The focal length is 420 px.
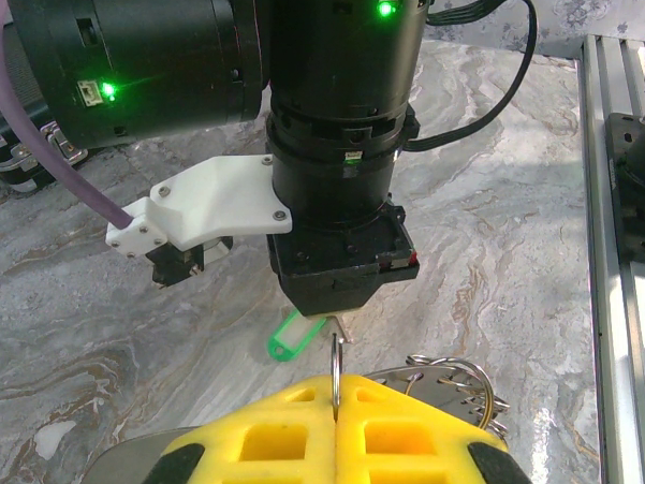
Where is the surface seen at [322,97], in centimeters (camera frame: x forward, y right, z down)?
(14.7, 0.0, -5.1)

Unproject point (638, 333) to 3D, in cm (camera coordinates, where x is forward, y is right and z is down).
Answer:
(27.4, 21.0, 6.1)

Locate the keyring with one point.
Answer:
(334, 358)

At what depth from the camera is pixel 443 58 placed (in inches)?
20.83

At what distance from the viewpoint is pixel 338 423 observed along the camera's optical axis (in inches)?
2.75

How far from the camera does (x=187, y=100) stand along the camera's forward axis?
0.408ft

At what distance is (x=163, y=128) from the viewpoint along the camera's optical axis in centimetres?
13.1

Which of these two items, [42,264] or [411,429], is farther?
[42,264]

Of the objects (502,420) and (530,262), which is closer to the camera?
(502,420)

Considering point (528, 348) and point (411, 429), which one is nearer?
point (411, 429)

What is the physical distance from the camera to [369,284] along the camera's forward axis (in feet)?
0.633

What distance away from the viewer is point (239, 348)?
0.273m

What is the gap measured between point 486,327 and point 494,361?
24 millimetres

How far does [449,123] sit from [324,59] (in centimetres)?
33.0

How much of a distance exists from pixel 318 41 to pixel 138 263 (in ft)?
0.806

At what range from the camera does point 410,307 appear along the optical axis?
29.0 cm

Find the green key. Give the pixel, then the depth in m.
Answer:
(290, 336), 0.258 m

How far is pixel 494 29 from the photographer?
605 millimetres

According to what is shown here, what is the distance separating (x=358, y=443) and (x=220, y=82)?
10.5cm
